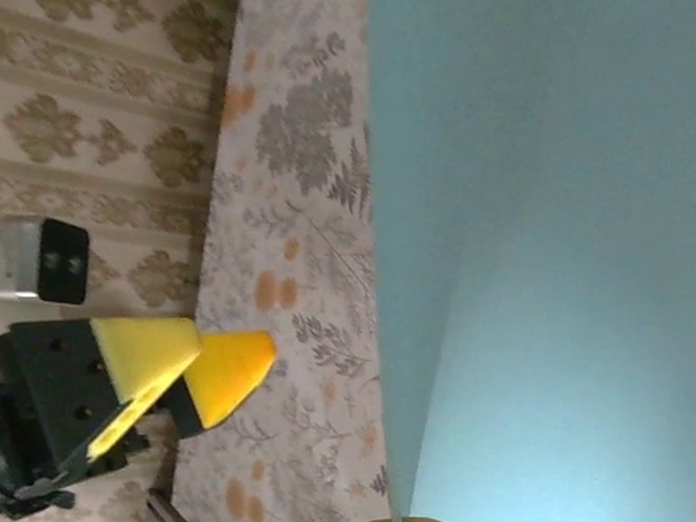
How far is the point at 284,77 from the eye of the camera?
0.605m

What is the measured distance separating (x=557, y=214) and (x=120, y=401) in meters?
0.185

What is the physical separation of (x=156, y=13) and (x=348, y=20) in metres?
0.297

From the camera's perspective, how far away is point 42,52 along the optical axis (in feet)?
2.199

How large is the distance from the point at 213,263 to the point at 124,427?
0.446 m

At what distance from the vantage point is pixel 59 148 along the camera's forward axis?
68.7cm

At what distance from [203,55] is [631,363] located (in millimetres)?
643

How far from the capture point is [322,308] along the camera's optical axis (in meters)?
0.518

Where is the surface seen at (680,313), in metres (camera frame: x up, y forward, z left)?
(-0.023, 0.262, -0.144)

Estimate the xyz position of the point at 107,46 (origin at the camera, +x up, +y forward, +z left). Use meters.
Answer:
(0.226, 0.704, 0.252)

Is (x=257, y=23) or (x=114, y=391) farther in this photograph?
(x=257, y=23)

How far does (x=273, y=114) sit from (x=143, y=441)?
357 mm

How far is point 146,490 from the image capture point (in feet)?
2.552

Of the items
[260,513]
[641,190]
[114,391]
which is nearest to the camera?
[114,391]

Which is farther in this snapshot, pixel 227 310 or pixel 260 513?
pixel 227 310

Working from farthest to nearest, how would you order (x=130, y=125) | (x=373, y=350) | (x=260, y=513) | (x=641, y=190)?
(x=130, y=125) → (x=260, y=513) → (x=373, y=350) → (x=641, y=190)

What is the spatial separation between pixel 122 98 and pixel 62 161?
0.094 m

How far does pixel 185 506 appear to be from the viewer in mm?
690

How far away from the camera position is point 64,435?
9.49 inches

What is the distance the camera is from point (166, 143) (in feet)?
2.457

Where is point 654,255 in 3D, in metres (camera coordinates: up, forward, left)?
(0.003, 0.264, -0.132)

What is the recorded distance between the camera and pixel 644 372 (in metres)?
0.259
